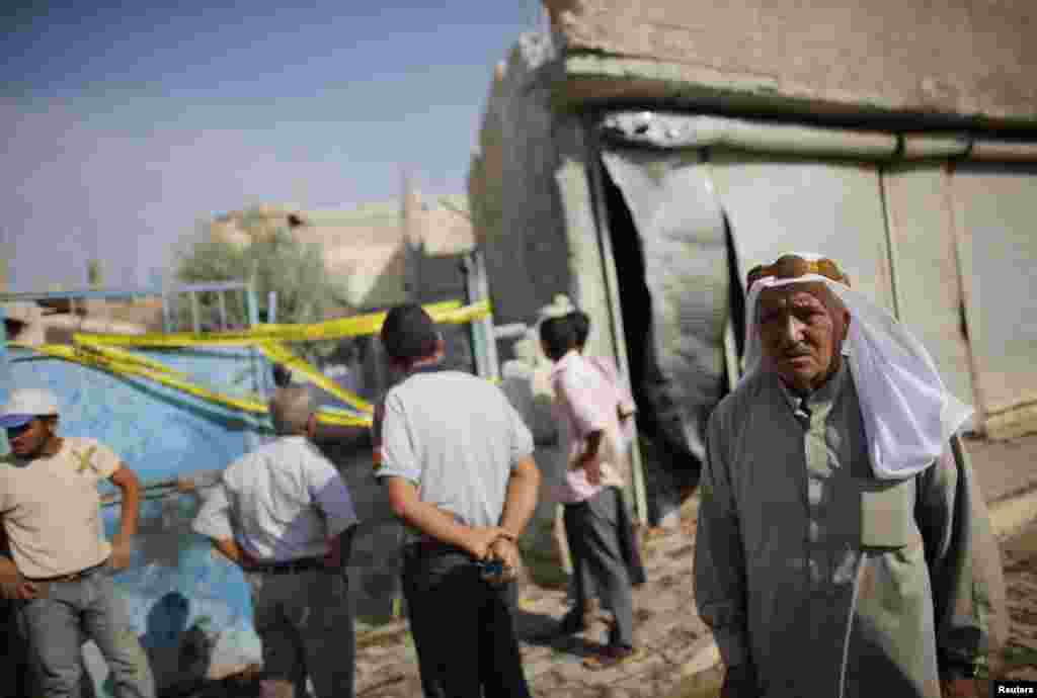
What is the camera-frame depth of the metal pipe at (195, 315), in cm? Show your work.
Edges: (194, 293), (198, 333)
Physical size across the line of sight ≈ 24.1 cm
Size in pixels = √((198 − 194)² + (333 − 293)²) = 40 px
Focal length ≈ 580 px
Depth = focal length × physical size ÷ size in pixels = 580 × 24.1 ÷ 40 = 349.4 cm
